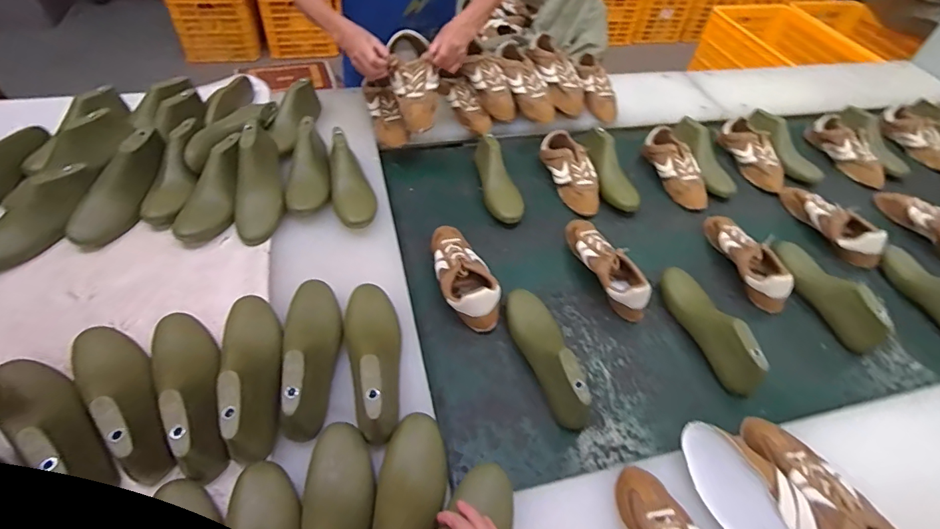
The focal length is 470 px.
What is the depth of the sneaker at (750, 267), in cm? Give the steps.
Edges: (707, 217), (782, 310)
Physical size parallel to the image plane ≈ 25.3 cm
Size in pixels = √((782 − 707)² + (310 − 217)²) = 119 px
Distance = focal length × physical size / size in pixels = 470 × 25.3 / 119 = 99.9 cm
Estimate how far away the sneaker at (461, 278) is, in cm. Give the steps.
Edges: (431, 238), (498, 321)
Physical size parallel to the image plane ≈ 20.5 cm
Size in pixels = √((498 − 431)² + (321 − 238)²) = 107 px
Distance = focal length × physical size / size in pixels = 470 × 20.5 / 107 = 90.0 cm
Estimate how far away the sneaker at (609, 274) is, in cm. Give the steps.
Edges: (571, 220), (641, 319)
Physical size parallel to the image plane ≈ 24.5 cm
Size in pixels = √((641 − 571)² + (319 − 220)²) = 121 px
Distance = focal length × physical size / size in pixels = 470 × 24.5 / 121 = 95.2 cm
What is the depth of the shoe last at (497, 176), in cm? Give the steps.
Edges: (479, 138), (516, 224)
Physical size parallel to the image plane ≈ 21.8 cm
Size in pixels = √((516 − 479)² + (224 − 138)²) = 94 px
Distance = focal length × physical size / size in pixels = 470 × 21.8 / 94 = 109.0 cm
